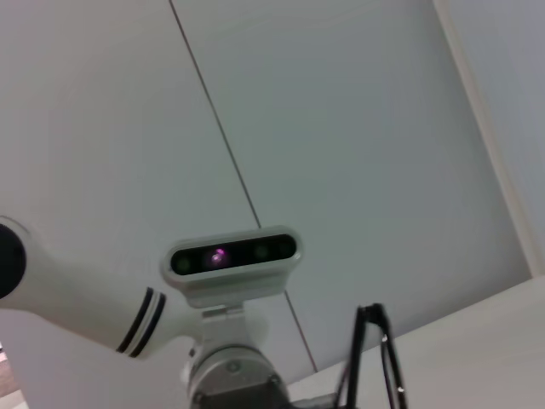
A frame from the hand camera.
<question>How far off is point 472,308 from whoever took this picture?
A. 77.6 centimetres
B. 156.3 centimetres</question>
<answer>A</answer>
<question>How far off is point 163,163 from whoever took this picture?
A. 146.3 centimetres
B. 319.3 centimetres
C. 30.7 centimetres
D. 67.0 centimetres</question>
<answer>D</answer>
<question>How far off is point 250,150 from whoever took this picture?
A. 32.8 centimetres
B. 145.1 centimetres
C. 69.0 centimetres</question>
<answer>C</answer>
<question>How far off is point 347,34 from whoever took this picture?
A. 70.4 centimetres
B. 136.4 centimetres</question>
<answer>A</answer>
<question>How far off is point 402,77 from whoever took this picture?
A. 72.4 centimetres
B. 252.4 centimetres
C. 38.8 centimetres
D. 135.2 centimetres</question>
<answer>A</answer>
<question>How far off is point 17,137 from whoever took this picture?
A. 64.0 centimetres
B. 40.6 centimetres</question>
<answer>A</answer>
